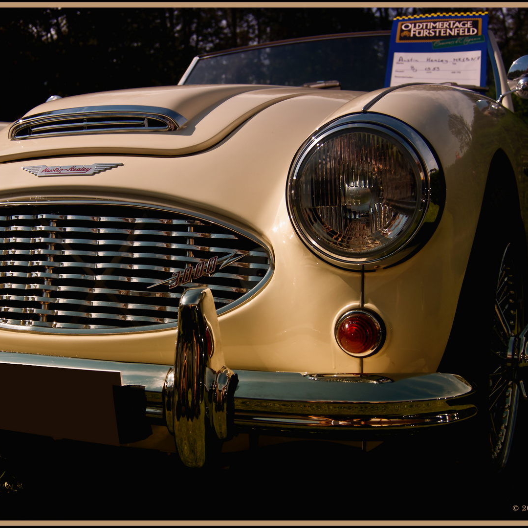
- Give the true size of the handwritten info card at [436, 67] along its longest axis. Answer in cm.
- roughly 24.0 centimetres
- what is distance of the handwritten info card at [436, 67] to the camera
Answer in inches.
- roughly 81.0 inches
